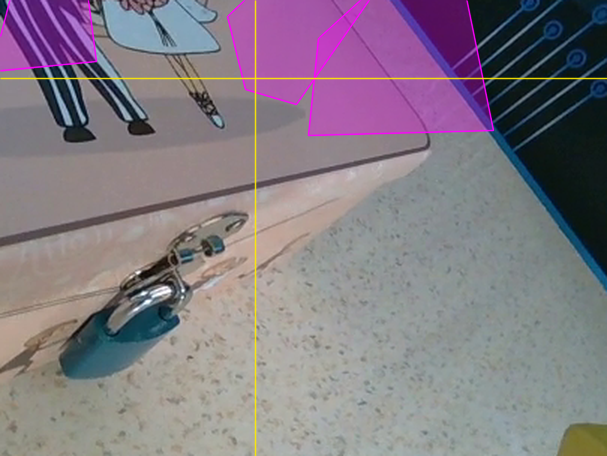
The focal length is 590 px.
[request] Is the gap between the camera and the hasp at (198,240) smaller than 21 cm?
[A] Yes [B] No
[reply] A
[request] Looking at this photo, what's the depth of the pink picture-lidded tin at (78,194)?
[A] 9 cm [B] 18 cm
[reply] A
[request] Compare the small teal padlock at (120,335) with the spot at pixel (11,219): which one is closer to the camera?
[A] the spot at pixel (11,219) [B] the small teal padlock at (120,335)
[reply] A
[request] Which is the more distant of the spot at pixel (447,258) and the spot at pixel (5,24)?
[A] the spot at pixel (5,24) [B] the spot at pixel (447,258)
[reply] B
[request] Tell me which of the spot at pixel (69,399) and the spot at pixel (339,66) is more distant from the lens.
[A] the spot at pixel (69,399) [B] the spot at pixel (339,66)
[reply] B
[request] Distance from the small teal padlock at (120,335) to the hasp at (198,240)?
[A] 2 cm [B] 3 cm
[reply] B
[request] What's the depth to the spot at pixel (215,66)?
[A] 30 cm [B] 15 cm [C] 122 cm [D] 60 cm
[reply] B
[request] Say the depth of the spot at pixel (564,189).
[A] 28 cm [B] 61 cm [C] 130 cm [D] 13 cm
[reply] B
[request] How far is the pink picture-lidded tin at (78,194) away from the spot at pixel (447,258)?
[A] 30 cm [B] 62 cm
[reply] A
